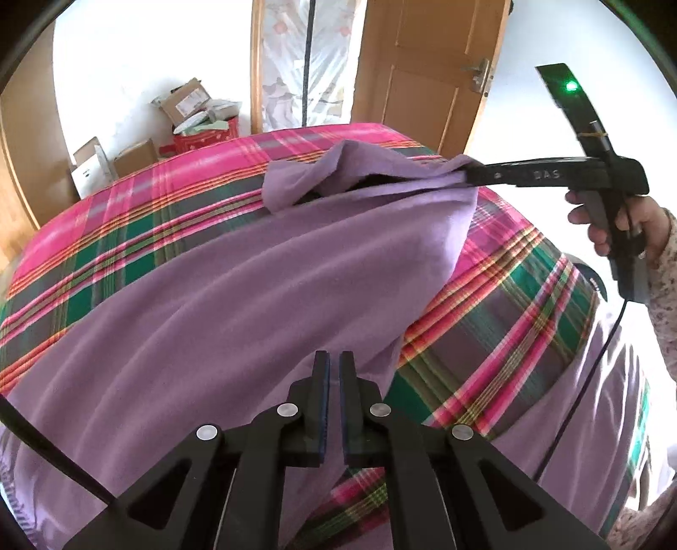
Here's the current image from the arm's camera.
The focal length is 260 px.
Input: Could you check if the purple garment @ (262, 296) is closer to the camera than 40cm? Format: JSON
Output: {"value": true}
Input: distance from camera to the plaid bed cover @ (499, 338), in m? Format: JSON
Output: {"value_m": 0.182}
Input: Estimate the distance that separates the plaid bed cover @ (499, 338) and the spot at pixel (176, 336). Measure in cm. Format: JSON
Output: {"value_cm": 23.7}
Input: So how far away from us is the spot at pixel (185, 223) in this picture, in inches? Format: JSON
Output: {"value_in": 9.0}
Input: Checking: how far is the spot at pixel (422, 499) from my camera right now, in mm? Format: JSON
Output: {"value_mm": 41}
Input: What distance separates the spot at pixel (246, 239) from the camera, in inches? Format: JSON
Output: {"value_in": 7.8}
